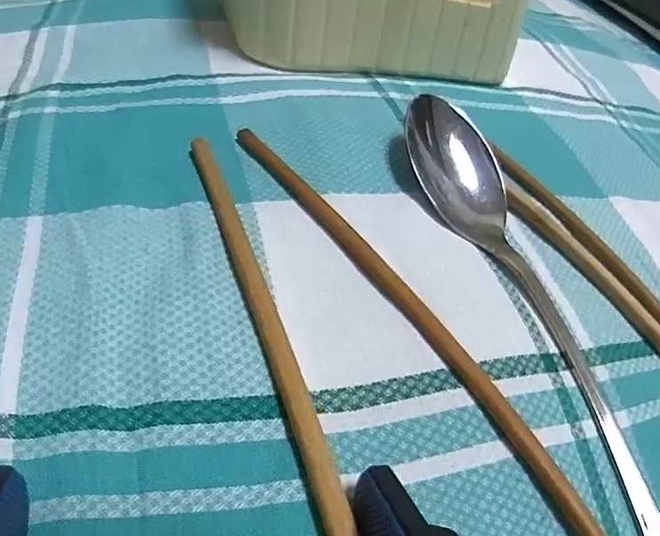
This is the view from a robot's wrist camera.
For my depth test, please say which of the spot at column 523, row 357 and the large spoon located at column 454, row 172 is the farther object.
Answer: The large spoon located at column 454, row 172
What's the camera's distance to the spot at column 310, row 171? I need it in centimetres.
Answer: About 20 centimetres
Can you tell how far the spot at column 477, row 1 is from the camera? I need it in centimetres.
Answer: About 25 centimetres
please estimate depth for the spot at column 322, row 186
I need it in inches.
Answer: About 8 inches
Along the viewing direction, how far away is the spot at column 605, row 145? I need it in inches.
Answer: About 11 inches
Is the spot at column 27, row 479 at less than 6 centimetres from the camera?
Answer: Nope
